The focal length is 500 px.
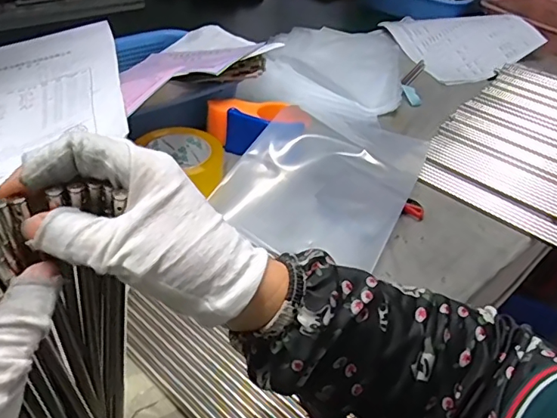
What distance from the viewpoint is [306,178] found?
23.32 inches

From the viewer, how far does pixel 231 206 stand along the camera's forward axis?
561 mm

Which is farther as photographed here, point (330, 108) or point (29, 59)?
point (330, 108)

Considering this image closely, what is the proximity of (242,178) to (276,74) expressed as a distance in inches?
10.27

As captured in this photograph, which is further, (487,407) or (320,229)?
(320,229)

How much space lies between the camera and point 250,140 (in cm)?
65.6

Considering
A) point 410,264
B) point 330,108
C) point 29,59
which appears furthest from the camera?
point 330,108

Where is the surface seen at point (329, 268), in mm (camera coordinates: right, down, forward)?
(29, 33, 275)

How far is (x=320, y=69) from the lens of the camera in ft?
2.786

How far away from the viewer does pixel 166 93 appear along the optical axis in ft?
2.007

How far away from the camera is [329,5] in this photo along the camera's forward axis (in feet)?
4.051

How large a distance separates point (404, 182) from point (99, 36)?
45.0cm

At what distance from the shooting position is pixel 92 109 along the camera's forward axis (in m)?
0.551

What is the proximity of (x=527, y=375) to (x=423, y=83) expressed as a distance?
718 mm

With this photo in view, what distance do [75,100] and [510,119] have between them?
2.049ft

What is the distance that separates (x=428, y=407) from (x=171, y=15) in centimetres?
113.2

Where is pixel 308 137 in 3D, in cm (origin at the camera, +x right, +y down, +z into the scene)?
(3.9, -9.2, 63.5)

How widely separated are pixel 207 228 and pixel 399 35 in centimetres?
89.6

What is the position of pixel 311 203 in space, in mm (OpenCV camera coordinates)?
(39, -6, 573)

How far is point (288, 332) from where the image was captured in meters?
0.260

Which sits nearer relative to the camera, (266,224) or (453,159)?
(266,224)

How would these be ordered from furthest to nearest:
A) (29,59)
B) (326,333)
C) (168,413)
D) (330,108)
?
(330,108), (29,59), (168,413), (326,333)

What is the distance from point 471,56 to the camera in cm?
92.3
